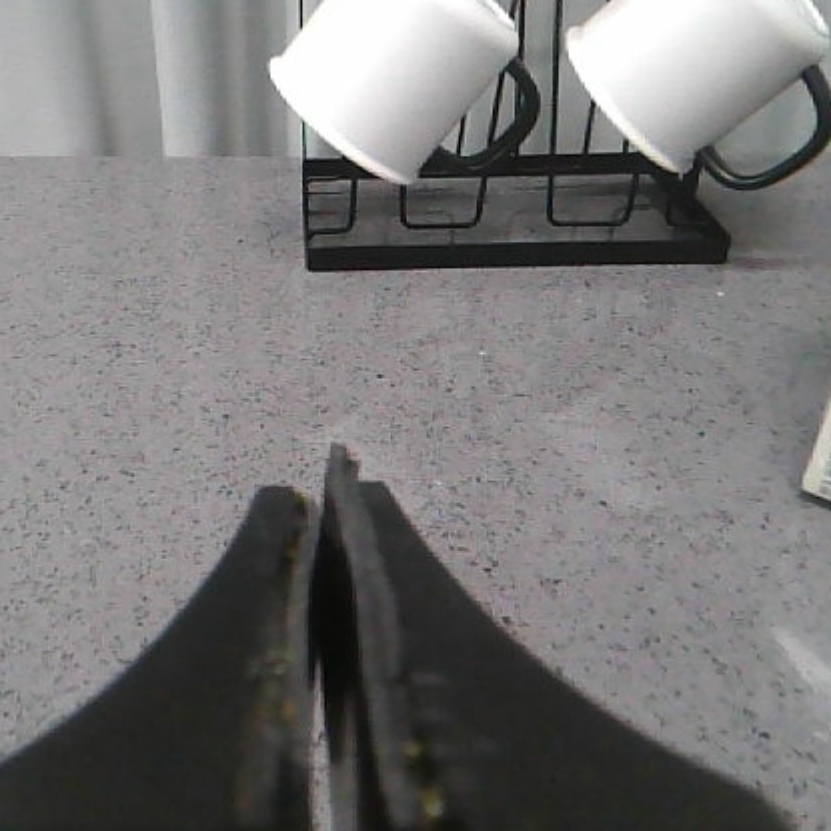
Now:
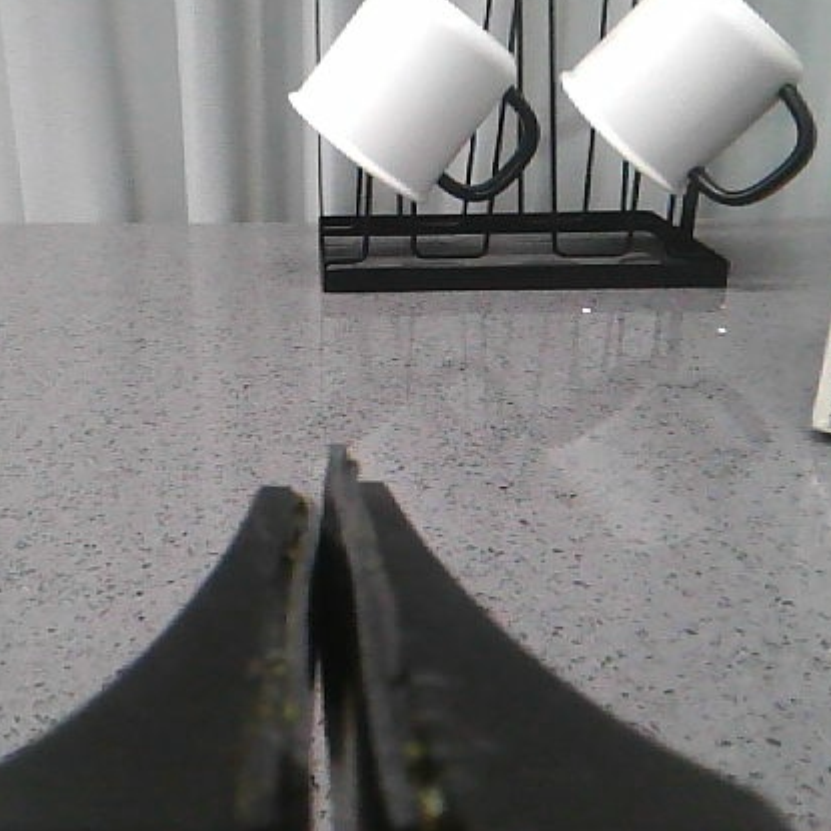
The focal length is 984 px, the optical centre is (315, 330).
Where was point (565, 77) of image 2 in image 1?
[571, 36]
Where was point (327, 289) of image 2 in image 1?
[311, 267]
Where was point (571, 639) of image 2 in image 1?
hidden
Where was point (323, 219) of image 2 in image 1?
[307, 164]
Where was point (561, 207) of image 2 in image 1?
[560, 148]
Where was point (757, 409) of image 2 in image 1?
[748, 451]
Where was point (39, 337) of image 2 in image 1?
[7, 337]
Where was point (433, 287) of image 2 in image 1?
[421, 264]
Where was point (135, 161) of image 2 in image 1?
[105, 90]
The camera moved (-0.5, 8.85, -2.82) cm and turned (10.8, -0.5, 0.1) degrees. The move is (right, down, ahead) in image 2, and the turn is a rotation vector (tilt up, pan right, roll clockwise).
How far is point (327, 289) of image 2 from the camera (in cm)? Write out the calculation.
In image 1: (311, 267)
Lens distortion: small
Corrected for the turn = (311, 267) rotated by (-10.8, 0.5, -0.1) degrees = (320, 453)
Parallax in y = 453 - 289 = 164 px
Pixels from centre = 453 - 330 = 123 px
Depth = (focal length * move down - pixels from centre * move ahead) / parallax = (984 * 8.85 - 123 * (-2.82)) / 164 = (8708.4 - (-346.86)) / 164 = 9055.26 / 164 = 55.2 cm
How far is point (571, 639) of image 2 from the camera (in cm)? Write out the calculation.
In image 1: hidden, so can't triangulate
Estimated depth ~ 26.5 cm
